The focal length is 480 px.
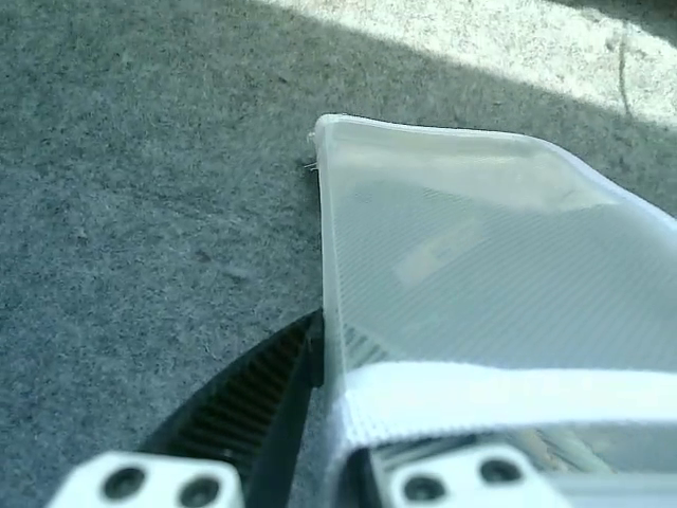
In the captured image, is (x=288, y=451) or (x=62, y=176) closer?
(x=288, y=451)

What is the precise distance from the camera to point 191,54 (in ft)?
0.97

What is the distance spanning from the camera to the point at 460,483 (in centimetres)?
7.1

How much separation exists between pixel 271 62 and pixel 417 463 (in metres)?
0.27

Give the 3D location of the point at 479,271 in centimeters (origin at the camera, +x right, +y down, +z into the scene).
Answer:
(6.8, 0.8, 23.0)

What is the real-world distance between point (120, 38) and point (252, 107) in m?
0.09

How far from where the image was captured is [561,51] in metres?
0.30

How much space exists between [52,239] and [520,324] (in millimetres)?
263

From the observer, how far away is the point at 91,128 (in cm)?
29.1

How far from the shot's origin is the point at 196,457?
8.4 cm

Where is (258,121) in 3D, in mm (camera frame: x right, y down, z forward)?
(-48, -82, 293)

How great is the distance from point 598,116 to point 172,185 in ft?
0.86

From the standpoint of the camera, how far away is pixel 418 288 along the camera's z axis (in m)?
0.22

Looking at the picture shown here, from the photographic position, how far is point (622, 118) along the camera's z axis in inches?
11.68

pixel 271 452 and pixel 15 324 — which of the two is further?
pixel 15 324

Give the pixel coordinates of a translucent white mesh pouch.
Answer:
[475,275]

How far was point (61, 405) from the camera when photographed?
274mm

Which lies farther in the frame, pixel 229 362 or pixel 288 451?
pixel 229 362
